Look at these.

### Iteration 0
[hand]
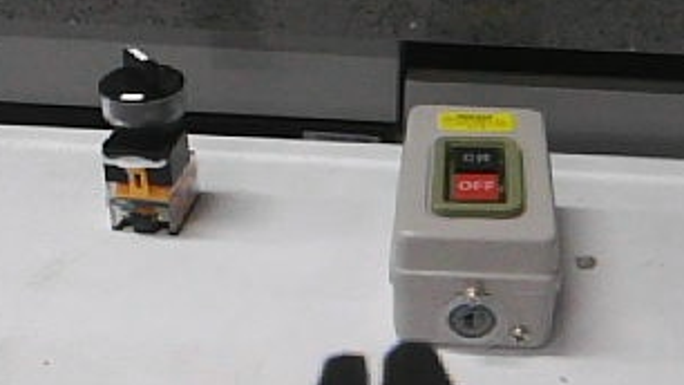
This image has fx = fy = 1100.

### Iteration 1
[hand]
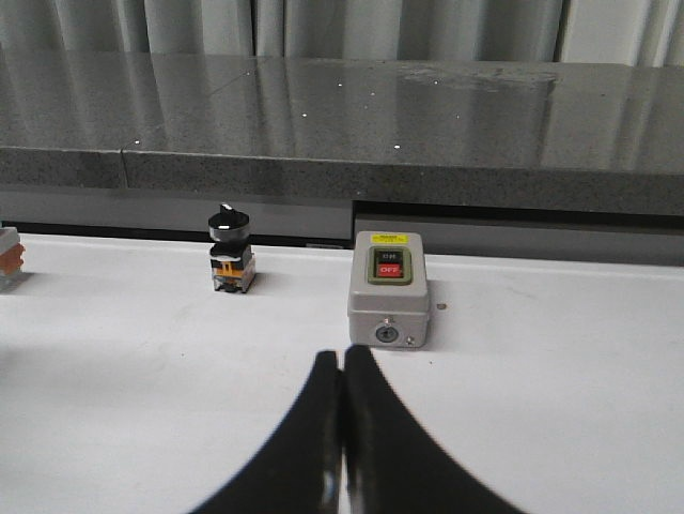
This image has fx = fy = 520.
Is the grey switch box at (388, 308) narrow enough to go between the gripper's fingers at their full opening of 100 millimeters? Yes
